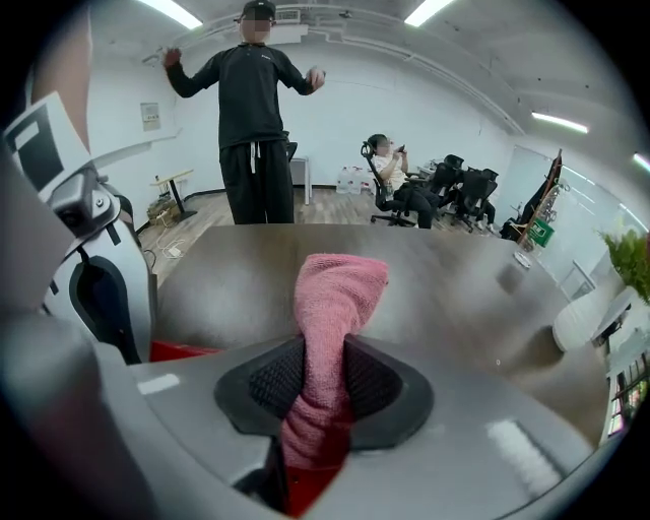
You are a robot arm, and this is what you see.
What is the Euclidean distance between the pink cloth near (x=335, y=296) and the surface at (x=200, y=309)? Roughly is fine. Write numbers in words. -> Twenty centimetres.
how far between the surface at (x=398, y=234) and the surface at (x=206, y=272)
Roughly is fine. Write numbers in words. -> Forty-one centimetres.
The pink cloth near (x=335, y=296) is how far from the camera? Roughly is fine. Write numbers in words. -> Ten centimetres.
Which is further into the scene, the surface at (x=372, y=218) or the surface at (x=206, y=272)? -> The surface at (x=372, y=218).
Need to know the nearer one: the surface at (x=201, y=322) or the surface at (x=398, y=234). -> The surface at (x=201, y=322).
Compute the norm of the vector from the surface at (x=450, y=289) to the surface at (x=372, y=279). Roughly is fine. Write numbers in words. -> Twenty-two centimetres.
